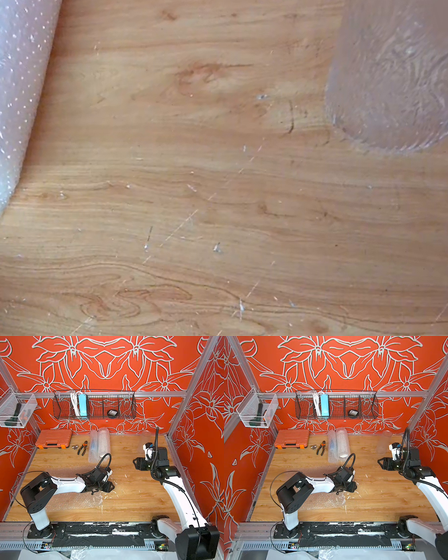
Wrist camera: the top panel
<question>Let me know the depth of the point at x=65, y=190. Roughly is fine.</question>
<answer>36 cm</answer>
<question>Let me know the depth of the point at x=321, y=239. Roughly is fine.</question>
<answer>32 cm</answer>
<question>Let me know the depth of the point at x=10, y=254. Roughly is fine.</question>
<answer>34 cm</answer>
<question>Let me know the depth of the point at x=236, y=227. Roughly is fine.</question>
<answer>33 cm</answer>
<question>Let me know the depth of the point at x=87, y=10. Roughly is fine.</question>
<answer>46 cm</answer>
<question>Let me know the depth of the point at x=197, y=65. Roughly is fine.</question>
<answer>41 cm</answer>
